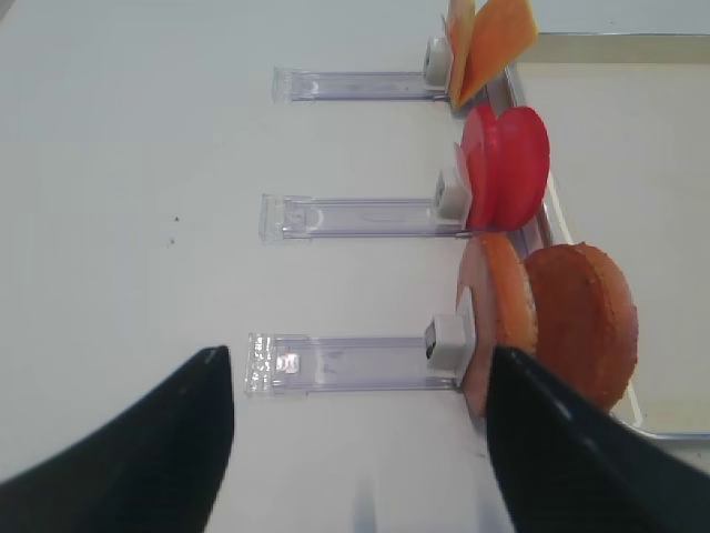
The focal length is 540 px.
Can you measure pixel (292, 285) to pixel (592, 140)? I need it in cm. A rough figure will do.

27cm.

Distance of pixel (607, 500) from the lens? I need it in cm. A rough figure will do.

7cm.

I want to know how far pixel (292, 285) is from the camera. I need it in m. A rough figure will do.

0.36m.

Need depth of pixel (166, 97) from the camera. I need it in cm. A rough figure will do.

47cm.

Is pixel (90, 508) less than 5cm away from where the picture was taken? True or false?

False.

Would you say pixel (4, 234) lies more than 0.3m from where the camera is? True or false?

True.

